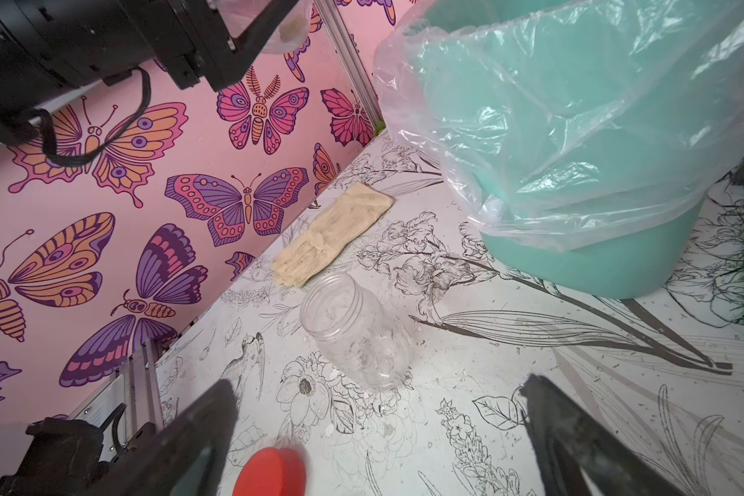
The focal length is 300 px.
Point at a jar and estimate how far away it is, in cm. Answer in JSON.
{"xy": [361, 337], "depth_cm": 27.4}
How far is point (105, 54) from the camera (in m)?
0.17
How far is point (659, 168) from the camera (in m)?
0.16
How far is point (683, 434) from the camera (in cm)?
21.4
